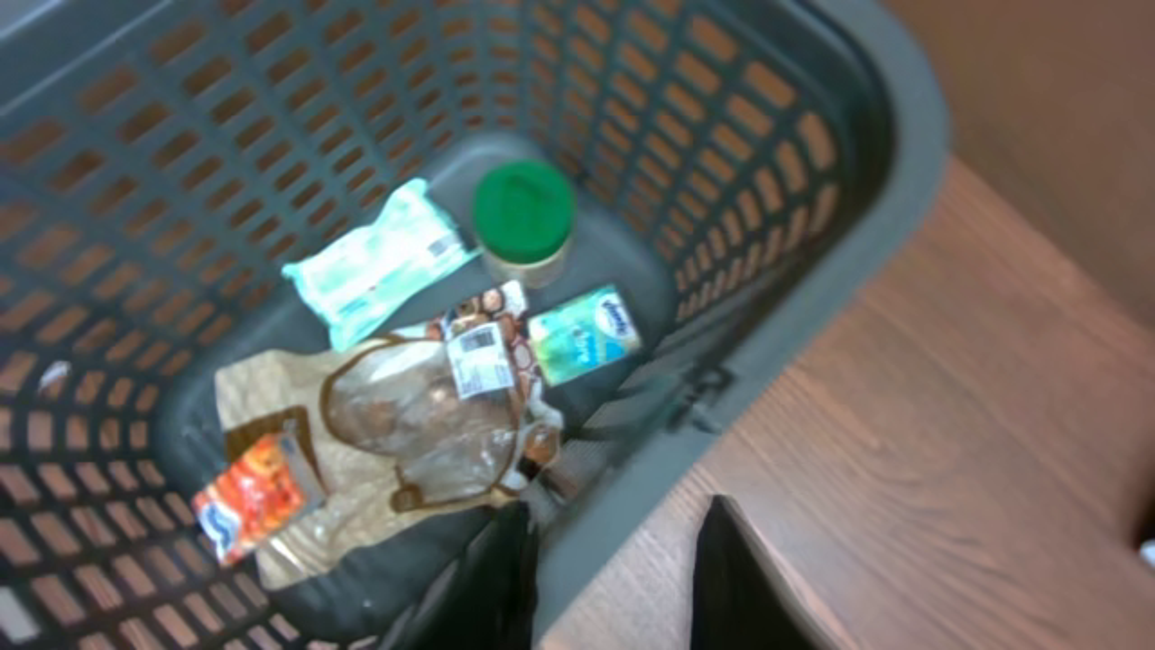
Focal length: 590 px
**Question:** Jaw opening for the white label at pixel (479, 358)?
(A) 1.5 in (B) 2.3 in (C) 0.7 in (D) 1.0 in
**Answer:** A

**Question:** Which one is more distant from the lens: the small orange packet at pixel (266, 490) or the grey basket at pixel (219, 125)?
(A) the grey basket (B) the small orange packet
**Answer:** B

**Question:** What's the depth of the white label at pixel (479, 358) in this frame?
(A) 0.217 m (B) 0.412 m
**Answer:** B

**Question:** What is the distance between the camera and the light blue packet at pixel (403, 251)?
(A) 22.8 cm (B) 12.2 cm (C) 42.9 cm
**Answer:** C

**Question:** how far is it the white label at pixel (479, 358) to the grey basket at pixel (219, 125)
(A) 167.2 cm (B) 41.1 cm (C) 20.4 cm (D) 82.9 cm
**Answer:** C

